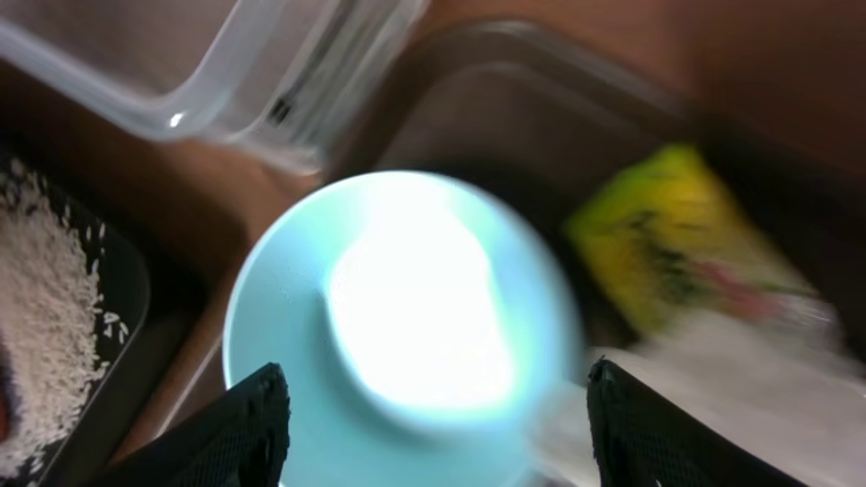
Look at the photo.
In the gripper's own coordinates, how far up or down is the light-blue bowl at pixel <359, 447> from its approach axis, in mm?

down: 85 mm

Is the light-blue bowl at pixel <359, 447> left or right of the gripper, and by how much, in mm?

left: 30 mm

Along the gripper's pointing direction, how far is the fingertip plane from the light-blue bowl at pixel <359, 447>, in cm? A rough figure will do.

approx. 6 cm

